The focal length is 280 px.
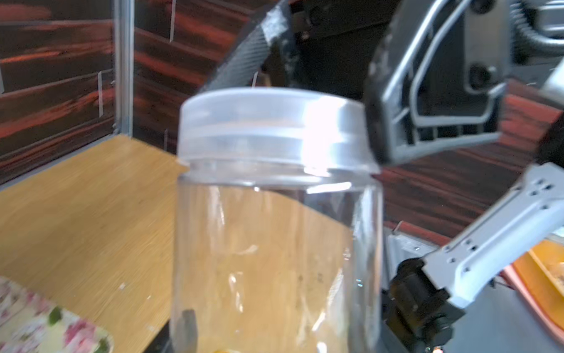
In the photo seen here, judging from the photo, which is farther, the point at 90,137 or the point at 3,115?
the point at 90,137

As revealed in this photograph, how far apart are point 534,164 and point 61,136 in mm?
855

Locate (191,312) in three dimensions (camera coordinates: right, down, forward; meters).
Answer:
(-0.022, 0.030, 0.067)

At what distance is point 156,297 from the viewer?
42.6 cm

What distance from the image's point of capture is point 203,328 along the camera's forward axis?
0.065 m

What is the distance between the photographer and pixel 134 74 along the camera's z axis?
704 millimetres

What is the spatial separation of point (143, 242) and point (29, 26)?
1.345 feet

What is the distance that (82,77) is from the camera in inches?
23.51

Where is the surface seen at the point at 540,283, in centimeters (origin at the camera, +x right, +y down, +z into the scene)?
(55.1, 21.2, 64.0)

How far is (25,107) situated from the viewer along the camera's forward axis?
49.8 cm

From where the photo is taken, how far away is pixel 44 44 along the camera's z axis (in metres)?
0.492

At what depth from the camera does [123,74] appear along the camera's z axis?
2.259 feet

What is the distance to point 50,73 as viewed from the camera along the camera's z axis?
1.720ft

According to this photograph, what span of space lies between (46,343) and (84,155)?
413 mm

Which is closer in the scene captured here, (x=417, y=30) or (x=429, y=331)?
(x=417, y=30)

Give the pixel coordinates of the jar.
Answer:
(272, 257)

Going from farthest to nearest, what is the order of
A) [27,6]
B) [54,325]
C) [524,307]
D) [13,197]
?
[524,307], [13,197], [27,6], [54,325]

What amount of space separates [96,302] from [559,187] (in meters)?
0.615
